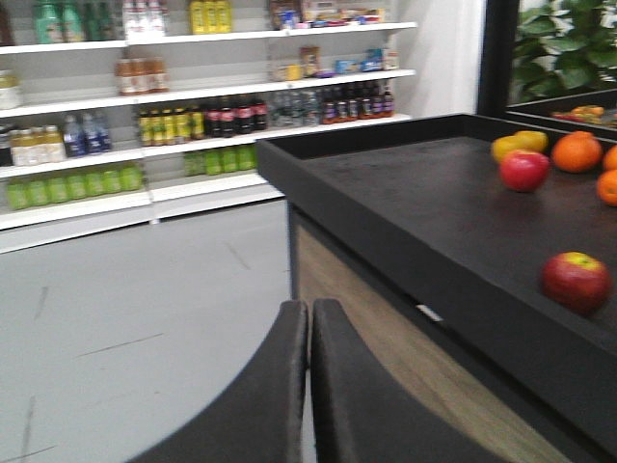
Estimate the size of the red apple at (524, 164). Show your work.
True size ~ 8.6 cm
Opposite edges: (524, 149), (524, 191)
Apparent size = 191 - 149 = 42 px
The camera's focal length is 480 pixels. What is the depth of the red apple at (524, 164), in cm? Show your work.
Depth = focal length * true size / apparent size = 480 * 8.6 / 42 = 98.3 cm
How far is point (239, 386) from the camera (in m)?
0.08
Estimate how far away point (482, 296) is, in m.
0.56
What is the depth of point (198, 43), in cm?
292.9
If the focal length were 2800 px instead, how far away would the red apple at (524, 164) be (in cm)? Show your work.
Depth = focal length * true size / apparent size = 2800 * 8.6 / 42 = 573.3 cm
